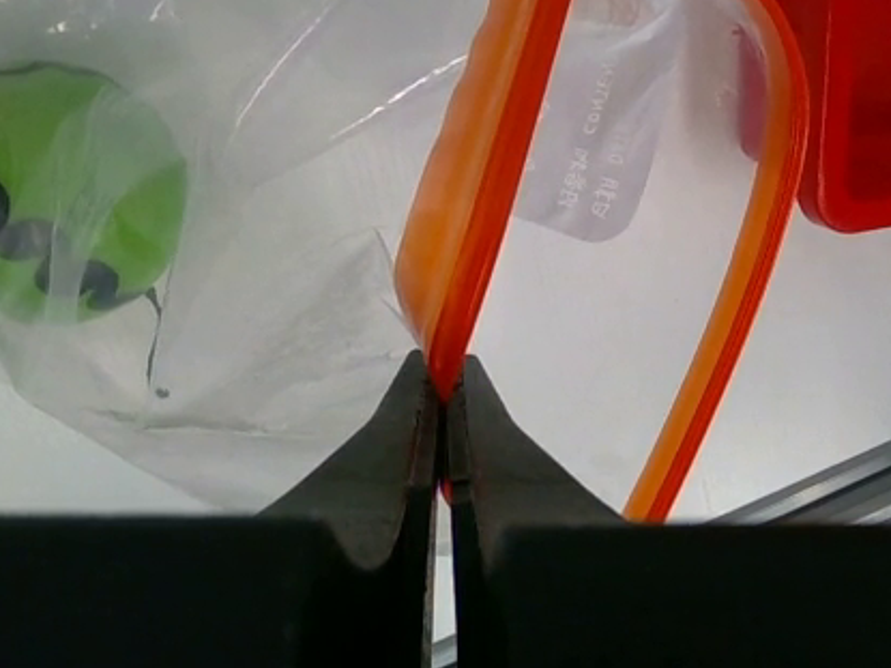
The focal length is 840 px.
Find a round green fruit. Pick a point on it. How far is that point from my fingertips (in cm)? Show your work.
Where the fingertips would meet: pixel (449, 372), depth ~ 14.9 cm
Round green fruit: pixel (39, 192), depth ~ 27.9 cm
Ahead = object depth - fingertip depth = 27.9 - 14.9 = 13.0 cm
Right of the fingertips ~ -13.9 cm
Down from the fingertips ~ -4.3 cm
Straight-line distance = sqrt(ahead**2 + right**2 + down**2) = sqrt(13.0**2 + (-13.9)**2 + (-4.3)**2) = 19.5 cm
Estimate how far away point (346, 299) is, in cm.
34.6
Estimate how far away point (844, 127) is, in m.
0.313
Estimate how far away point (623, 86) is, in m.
0.358
